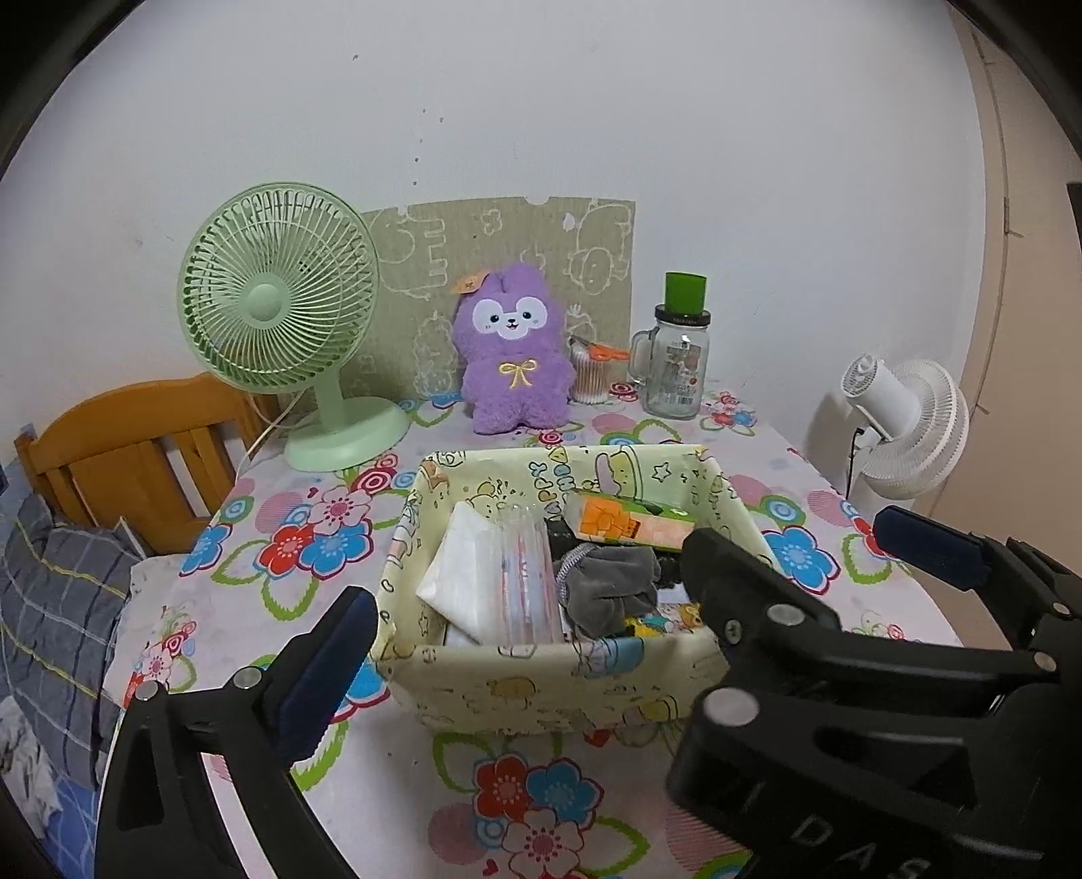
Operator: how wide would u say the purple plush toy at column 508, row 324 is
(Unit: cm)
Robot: 12.3 cm
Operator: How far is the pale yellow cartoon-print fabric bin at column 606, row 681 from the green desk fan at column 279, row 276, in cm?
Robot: 38.6 cm
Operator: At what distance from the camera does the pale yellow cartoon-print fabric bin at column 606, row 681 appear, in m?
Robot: 0.160 m
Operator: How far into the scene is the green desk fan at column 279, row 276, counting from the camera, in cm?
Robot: 27.9 cm
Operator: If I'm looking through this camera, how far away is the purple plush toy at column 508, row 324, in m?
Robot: 0.472 m
